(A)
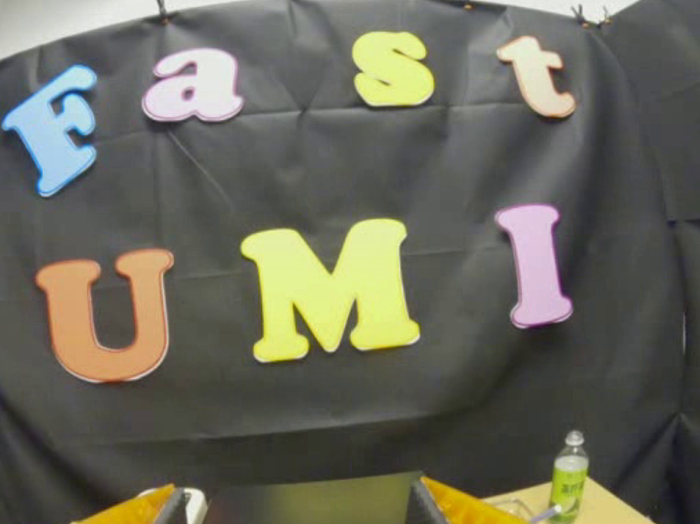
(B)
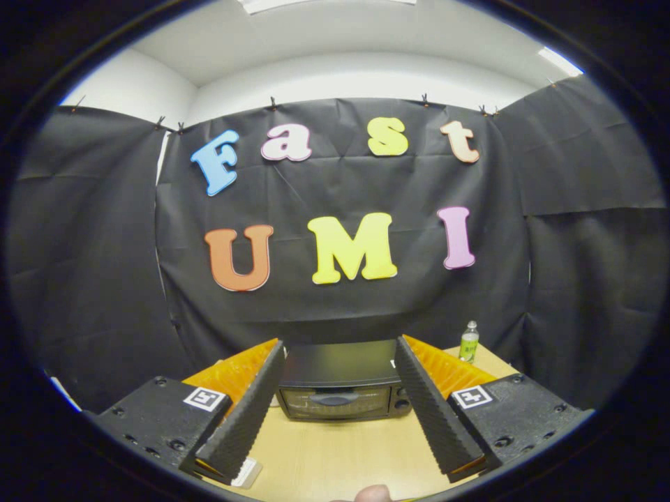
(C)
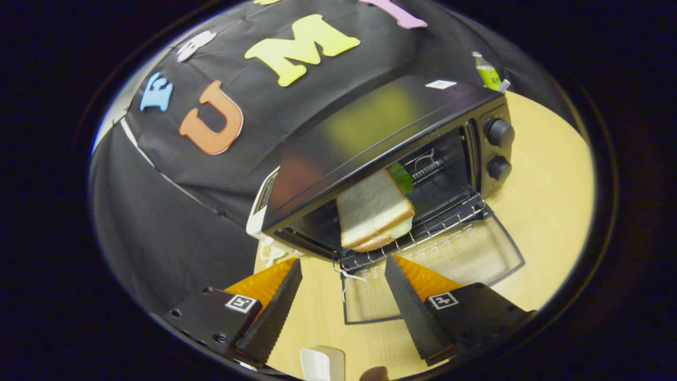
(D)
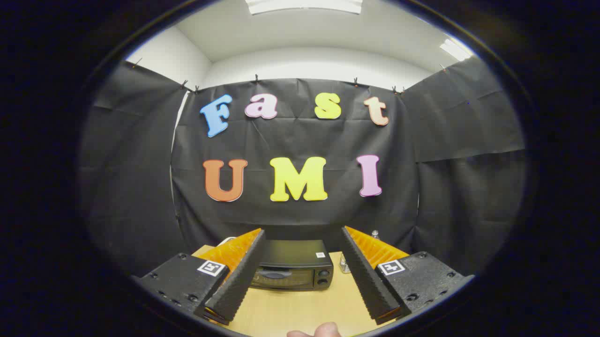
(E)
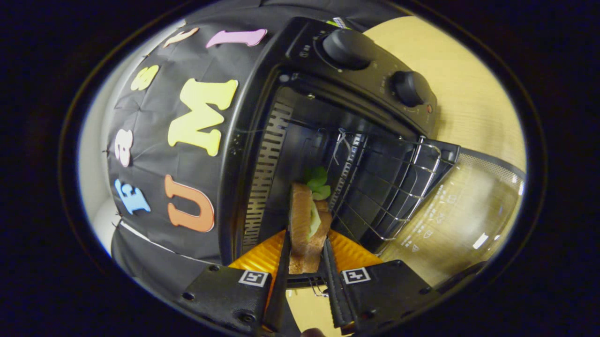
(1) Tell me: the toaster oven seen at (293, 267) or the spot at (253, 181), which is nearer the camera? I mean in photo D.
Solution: toaster oven seen at (293, 267)
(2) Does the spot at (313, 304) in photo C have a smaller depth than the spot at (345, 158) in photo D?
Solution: yes
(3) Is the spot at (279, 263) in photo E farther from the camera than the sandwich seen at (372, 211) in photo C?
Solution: no
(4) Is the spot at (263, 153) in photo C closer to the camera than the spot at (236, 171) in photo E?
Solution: no
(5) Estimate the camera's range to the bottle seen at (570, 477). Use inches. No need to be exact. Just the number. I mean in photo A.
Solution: 24
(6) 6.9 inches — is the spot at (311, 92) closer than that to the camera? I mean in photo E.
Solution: yes
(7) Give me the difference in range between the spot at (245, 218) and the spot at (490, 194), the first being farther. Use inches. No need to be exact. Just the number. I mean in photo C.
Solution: 23
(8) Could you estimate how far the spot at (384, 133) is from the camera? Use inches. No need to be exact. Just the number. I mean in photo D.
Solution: 42
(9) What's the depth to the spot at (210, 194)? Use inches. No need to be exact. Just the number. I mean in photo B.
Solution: 37
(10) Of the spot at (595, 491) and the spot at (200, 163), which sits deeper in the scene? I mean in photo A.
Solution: spot at (200, 163)
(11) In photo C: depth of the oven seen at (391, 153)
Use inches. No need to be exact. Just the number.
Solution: 5
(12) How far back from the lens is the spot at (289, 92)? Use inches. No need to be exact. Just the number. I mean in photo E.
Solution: 4
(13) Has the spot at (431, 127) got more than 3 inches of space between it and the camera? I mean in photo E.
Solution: yes
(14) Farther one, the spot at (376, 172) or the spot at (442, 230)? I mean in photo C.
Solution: spot at (442, 230)
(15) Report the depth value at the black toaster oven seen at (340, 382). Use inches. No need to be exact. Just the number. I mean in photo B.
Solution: 17
